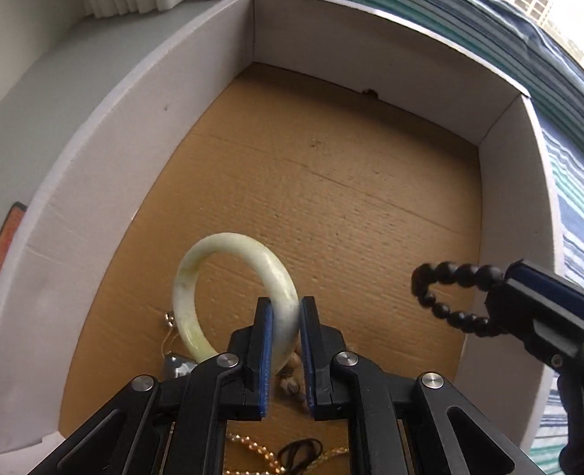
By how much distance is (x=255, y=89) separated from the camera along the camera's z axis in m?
0.258

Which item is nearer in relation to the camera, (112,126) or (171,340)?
(112,126)

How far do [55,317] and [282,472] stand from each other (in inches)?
7.42

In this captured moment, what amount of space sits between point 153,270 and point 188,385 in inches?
5.71

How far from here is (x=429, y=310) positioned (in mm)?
192

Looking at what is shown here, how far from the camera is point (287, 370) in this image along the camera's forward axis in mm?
171

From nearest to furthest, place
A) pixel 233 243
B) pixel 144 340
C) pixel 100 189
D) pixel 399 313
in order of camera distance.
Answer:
1. pixel 233 243
2. pixel 100 189
3. pixel 144 340
4. pixel 399 313

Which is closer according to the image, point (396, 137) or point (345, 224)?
point (345, 224)

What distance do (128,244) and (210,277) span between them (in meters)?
0.075

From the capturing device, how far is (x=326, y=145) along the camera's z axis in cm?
23.8

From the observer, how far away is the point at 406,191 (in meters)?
0.228

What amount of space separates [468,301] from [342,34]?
0.882 feet

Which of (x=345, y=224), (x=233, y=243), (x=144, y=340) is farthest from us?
(x=345, y=224)

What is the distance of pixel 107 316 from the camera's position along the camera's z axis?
0.566 ft

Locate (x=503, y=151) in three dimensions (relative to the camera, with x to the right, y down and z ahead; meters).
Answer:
(0.208, -0.083, 0.204)

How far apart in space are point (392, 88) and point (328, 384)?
282mm

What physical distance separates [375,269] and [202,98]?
21.3 centimetres

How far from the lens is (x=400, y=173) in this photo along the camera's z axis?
234 mm

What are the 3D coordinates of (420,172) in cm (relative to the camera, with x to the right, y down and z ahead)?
(12.1, -6.0, 23.6)

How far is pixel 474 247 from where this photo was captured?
21.4 cm

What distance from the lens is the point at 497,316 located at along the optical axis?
8.0cm

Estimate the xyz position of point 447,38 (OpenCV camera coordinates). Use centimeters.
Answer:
(26.5, -33.1, 32.0)

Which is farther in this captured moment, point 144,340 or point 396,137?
point 396,137
